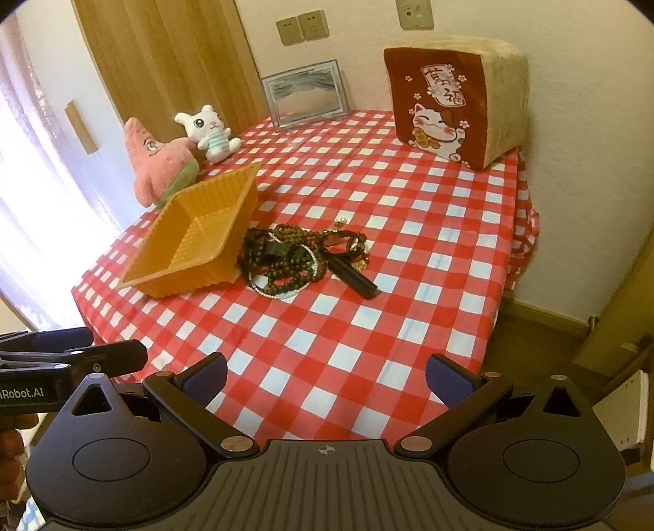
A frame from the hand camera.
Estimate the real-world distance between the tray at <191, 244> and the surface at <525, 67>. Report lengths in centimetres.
about 73.0 cm
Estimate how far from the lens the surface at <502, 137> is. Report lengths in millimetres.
about 446 mm
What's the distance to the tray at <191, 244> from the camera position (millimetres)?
about 532 mm
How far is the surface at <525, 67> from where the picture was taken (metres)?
about 0.377 m
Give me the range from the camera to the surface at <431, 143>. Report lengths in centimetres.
about 53.9 cm
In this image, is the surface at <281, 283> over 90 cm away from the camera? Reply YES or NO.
NO
